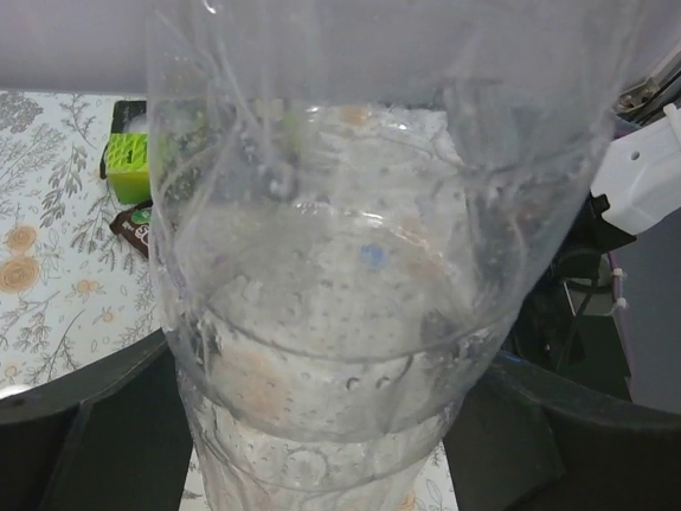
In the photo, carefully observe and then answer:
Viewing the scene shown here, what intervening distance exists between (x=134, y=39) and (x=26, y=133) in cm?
16.4

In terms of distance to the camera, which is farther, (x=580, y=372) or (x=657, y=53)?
(x=657, y=53)

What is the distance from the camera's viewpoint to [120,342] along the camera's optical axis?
16.31 inches

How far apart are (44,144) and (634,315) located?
0.675 meters

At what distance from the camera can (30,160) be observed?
1.624 ft

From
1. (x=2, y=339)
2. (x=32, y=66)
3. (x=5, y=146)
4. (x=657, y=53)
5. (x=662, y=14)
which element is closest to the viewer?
(x=2, y=339)

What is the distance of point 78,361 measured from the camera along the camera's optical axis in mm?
401

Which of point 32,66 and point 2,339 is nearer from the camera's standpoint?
point 2,339

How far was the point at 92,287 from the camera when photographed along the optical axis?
0.435 metres

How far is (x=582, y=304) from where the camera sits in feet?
1.618

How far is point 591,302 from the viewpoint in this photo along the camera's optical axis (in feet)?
1.648

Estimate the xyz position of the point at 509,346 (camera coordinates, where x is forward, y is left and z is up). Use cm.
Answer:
(46.3, -16.7, -9.0)

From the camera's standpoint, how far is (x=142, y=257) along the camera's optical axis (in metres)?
0.456

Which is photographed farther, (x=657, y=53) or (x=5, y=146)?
(x=657, y=53)

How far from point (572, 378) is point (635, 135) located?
23.3 centimetres

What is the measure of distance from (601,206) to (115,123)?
457mm

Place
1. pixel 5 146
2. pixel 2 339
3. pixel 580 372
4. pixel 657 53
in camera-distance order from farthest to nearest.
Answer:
pixel 657 53 → pixel 5 146 → pixel 580 372 → pixel 2 339

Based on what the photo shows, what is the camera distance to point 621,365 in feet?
1.543

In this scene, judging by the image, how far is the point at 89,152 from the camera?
511 mm

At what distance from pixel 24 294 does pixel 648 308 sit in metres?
0.638

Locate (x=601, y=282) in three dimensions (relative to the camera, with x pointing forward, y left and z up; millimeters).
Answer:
(516, -285, -30)

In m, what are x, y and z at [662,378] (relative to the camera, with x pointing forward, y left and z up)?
(0.471, -0.322, -0.123)

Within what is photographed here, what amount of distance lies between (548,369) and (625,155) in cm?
21.1
